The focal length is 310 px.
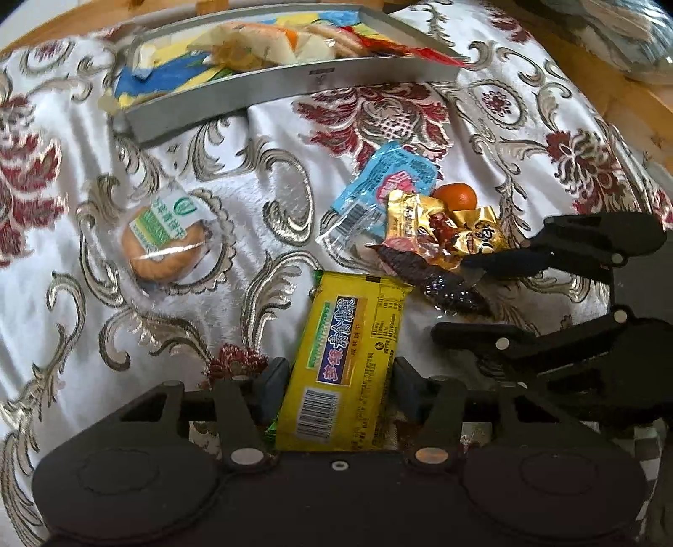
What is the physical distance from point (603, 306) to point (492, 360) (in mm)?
143

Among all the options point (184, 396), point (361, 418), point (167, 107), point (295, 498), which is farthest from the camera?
point (167, 107)

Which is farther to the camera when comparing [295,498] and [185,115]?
[185,115]

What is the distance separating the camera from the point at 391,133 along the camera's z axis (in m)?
0.241

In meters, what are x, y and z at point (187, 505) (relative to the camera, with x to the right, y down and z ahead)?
(-0.027, 0.038, 0.041)

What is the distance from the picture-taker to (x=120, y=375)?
0.418 feet

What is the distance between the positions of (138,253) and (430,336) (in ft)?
0.547

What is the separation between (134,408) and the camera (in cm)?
7.0

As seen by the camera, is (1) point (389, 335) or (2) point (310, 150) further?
(2) point (310, 150)

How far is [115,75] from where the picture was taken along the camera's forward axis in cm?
18.6

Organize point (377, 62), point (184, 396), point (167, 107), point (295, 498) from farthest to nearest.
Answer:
point (377, 62)
point (167, 107)
point (184, 396)
point (295, 498)

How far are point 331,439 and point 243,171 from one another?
17.7cm

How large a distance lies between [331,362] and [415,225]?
0.384 ft

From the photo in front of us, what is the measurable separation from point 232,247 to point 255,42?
7.25 inches

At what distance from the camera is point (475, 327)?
0.152m

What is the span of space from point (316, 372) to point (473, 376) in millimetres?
87

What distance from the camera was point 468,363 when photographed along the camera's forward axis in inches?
6.35

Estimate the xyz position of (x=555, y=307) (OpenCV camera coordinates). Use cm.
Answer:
(14.8, 1.2, 18.1)

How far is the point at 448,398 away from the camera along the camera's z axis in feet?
0.282

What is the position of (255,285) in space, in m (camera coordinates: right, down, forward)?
(-0.047, -0.003, 0.170)

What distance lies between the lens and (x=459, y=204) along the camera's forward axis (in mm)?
217

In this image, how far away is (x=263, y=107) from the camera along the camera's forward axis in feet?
0.732

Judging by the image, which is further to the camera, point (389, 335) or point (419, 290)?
point (419, 290)
